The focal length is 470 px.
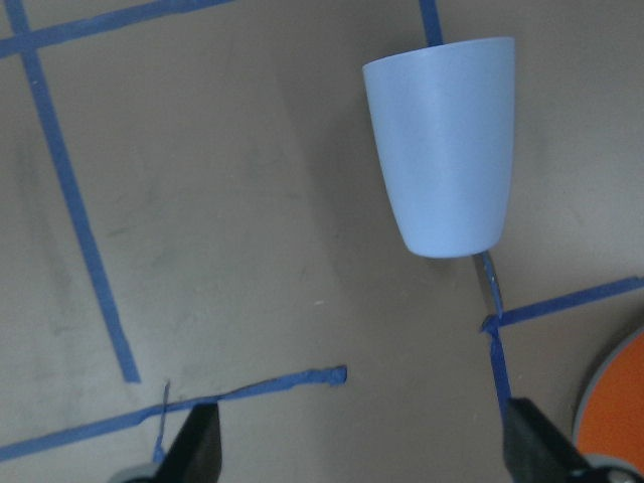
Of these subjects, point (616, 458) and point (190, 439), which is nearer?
point (190, 439)

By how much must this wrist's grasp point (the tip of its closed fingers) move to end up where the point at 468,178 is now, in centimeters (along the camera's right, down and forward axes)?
(6.2, -9.1, 7.9)

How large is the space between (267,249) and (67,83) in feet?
0.512

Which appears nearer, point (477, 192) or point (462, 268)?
point (477, 192)

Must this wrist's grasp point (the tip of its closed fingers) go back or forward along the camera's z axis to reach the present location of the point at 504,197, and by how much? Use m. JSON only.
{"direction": "forward", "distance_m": 0.091}

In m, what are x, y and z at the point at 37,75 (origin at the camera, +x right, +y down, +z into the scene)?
(-0.171, -0.100, 0.279)

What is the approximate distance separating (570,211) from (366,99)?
0.156 meters

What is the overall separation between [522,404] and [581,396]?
0.780ft

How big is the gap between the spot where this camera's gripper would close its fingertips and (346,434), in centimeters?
17.7

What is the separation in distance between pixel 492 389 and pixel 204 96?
0.274 metres

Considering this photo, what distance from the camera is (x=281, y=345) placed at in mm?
310

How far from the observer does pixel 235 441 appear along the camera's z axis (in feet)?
1.036

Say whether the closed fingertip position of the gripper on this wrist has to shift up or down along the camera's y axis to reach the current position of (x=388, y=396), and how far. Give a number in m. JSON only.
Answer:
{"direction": "down", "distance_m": 0.048}

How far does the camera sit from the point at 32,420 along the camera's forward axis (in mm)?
304

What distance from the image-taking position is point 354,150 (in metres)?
0.298

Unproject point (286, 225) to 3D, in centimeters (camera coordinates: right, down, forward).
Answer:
(-2.4, -1.1, 30.0)

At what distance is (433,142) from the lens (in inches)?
9.37

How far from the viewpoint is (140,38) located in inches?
11.03

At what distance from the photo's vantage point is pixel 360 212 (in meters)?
0.303

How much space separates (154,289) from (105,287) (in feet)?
0.101

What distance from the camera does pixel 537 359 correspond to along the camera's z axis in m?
0.325

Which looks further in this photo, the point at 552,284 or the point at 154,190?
the point at 552,284

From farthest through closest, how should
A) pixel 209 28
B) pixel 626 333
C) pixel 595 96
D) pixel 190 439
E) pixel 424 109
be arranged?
pixel 626 333, pixel 595 96, pixel 209 28, pixel 424 109, pixel 190 439

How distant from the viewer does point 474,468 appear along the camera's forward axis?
33.1 cm

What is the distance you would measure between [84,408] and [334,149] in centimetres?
23.5

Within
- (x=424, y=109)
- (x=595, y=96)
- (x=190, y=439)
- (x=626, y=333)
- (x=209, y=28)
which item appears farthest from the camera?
(x=626, y=333)

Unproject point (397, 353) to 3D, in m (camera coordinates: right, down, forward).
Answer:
(0.051, 0.075, 0.317)
